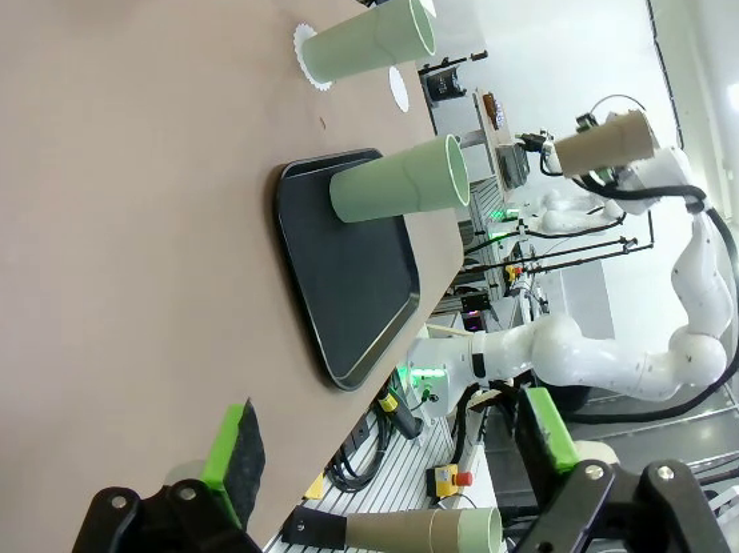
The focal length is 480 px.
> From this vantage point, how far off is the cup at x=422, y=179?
53.6 centimetres
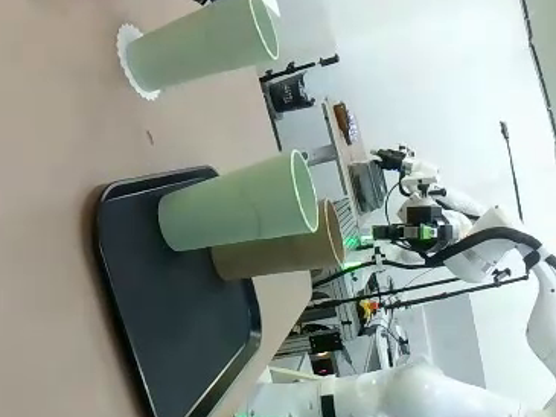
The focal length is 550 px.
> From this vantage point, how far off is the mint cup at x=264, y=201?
53.5 centimetres
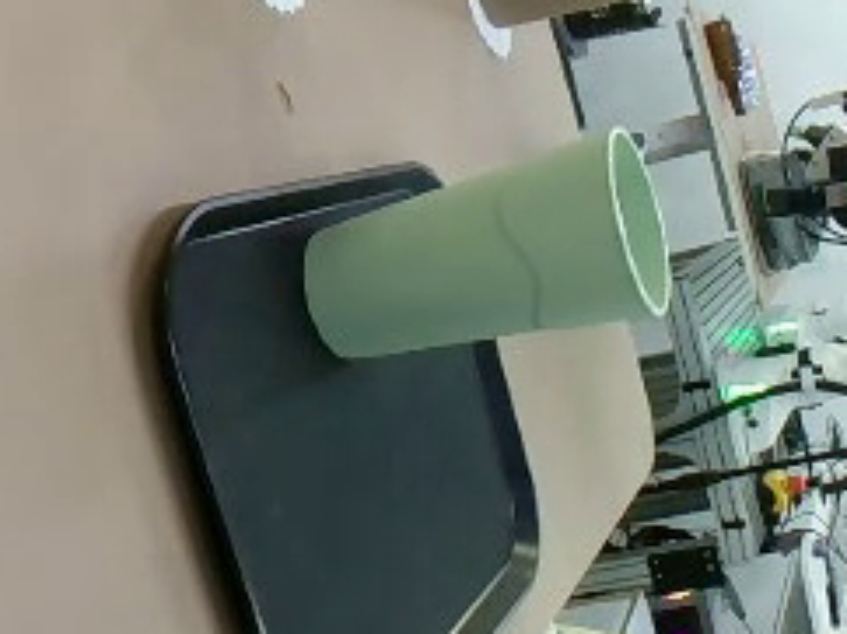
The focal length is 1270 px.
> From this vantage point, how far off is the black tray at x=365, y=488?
61.2 centimetres
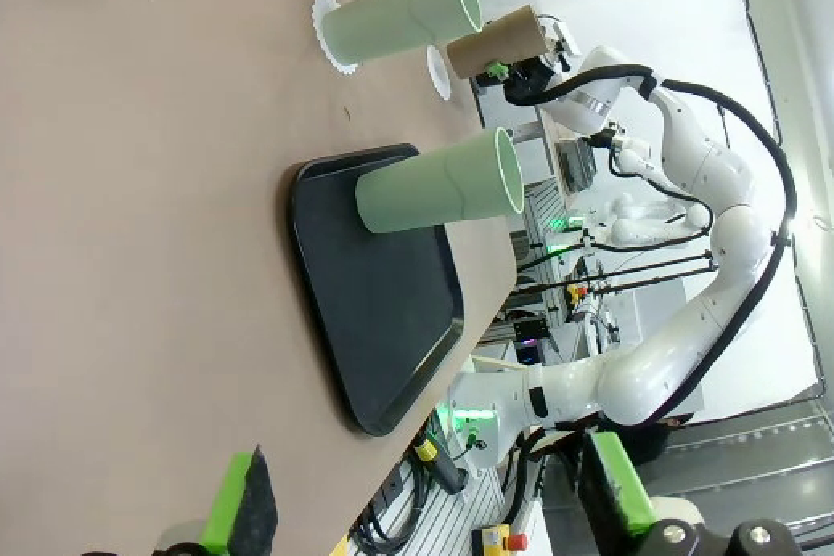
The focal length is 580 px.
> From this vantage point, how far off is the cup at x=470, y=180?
53.6 centimetres
